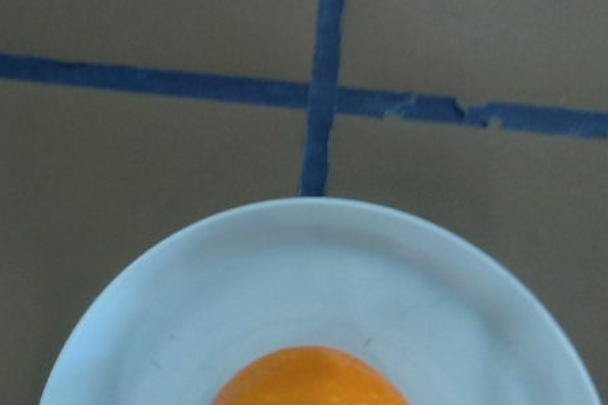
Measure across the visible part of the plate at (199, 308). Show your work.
Actual size ≈ 16.0 cm
Edges: (70, 335), (565, 335)
Size in the image = 565 − 70 = 495 px
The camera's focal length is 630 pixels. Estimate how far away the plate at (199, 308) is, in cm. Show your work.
Distance = focal length × actual size / size in the image = 630 × 16.0 / 495 = 20.4 cm
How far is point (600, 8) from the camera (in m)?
0.225
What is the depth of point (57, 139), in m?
0.236
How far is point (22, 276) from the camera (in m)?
0.232
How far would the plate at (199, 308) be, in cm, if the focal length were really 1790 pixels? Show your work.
Distance = focal length × actual size / size in the image = 1790 × 16.0 / 495 = 57.9 cm
